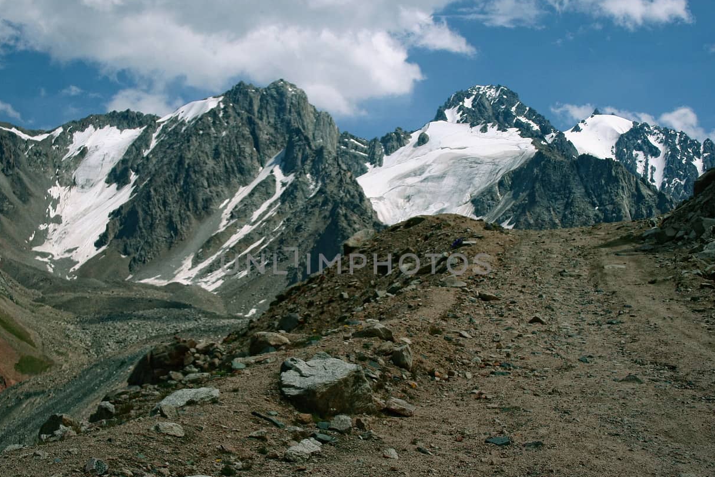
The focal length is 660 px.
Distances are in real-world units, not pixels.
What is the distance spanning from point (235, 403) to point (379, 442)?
2.75 m

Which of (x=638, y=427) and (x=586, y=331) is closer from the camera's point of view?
(x=638, y=427)

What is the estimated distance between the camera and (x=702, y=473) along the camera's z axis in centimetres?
1014

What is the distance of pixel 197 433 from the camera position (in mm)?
10685

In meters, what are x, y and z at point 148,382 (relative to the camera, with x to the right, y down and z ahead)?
(-6.13, 4.23, 19.19)

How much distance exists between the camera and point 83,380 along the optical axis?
49.8m

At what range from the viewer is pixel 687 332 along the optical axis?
18.1 metres

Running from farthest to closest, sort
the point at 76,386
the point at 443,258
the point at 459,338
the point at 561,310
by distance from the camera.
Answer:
the point at 76,386, the point at 443,258, the point at 561,310, the point at 459,338

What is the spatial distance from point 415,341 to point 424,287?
6.98 m

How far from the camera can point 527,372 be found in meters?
16.0

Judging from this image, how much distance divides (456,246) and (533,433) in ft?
57.1

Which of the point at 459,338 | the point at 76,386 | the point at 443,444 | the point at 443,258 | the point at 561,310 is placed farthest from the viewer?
the point at 76,386

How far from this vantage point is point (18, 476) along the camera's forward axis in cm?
895

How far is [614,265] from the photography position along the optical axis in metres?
27.2

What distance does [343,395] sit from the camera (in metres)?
12.7

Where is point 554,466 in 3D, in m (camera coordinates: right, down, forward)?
(3.17, 3.67, 10.49)

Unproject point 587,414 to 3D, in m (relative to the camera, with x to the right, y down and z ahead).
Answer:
(4.53, 3.47, 12.91)

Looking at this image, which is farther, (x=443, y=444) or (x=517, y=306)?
(x=517, y=306)

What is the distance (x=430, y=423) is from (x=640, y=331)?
8956mm

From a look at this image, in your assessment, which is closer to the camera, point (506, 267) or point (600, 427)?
point (600, 427)

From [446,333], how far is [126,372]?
32.2 m

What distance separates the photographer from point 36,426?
39.1 metres

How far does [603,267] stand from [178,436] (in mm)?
21454
